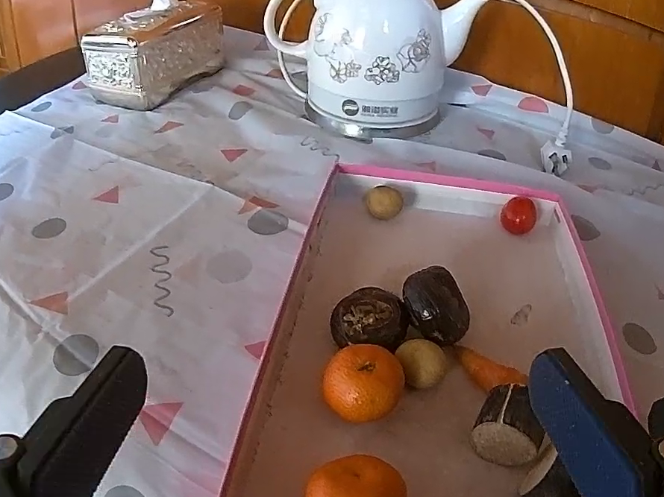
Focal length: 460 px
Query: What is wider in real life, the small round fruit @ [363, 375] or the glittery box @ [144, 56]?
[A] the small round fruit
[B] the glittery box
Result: B
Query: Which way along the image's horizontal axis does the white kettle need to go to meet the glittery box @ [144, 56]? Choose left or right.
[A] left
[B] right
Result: A
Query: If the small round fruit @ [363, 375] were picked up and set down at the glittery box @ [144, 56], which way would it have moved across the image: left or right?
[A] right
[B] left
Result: B
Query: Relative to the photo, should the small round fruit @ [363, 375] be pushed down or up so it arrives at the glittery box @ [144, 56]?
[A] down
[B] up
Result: B
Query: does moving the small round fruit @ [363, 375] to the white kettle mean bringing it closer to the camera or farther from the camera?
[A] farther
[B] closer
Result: A
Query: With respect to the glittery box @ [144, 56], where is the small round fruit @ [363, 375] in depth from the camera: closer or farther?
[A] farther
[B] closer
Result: B
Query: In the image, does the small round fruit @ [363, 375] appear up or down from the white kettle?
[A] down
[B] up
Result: A
